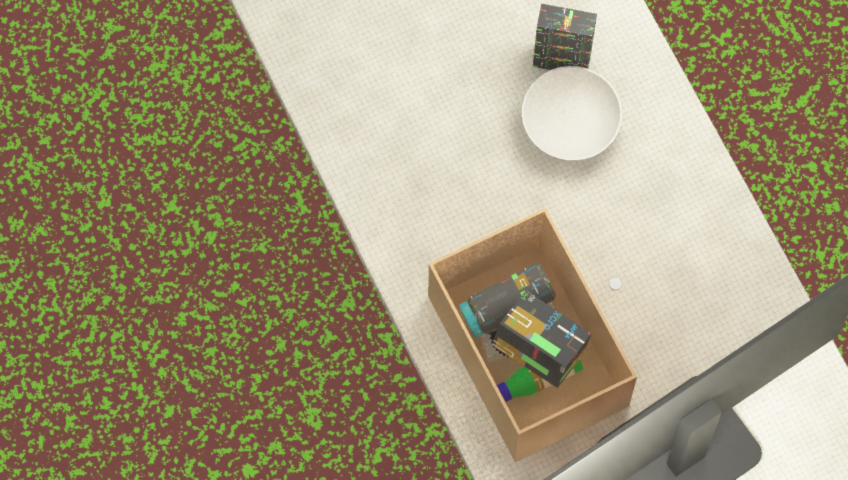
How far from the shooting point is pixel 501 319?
4.56 m

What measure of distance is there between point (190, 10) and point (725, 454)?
1.75 m

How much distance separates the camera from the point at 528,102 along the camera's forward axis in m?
4.76

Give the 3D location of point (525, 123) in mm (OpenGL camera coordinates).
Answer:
(161, 185, -4735)

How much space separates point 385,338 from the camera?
5655 millimetres

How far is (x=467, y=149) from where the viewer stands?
15.649 ft

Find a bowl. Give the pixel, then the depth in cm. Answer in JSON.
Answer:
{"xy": [572, 113], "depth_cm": 478.5}

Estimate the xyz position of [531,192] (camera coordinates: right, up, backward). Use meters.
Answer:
(0.171, 0.076, -4.747)

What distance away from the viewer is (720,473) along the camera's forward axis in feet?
15.07

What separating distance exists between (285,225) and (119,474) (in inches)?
22.72

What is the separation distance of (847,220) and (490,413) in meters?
1.35

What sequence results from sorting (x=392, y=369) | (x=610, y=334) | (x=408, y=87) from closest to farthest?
1. (x=610, y=334)
2. (x=408, y=87)
3. (x=392, y=369)

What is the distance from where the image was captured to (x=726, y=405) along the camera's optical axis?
176.74 inches

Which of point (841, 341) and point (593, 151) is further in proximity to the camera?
point (841, 341)

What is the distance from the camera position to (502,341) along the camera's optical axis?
4500mm

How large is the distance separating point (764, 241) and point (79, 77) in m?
1.67

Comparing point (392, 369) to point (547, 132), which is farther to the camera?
point (392, 369)

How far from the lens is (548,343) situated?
14.645ft
